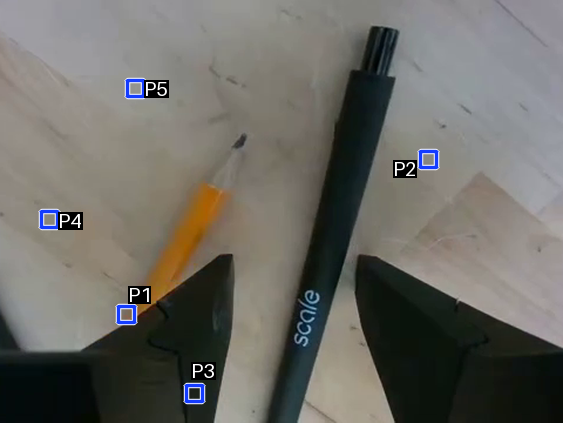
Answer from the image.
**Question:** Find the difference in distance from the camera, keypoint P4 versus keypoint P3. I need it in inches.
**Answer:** 1.6

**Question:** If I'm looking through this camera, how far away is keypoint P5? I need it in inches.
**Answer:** 3.6

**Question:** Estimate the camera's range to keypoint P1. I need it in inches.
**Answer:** 4.5

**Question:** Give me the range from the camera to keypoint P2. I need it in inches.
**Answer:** 3.8

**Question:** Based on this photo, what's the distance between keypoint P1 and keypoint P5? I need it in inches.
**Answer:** 2.6

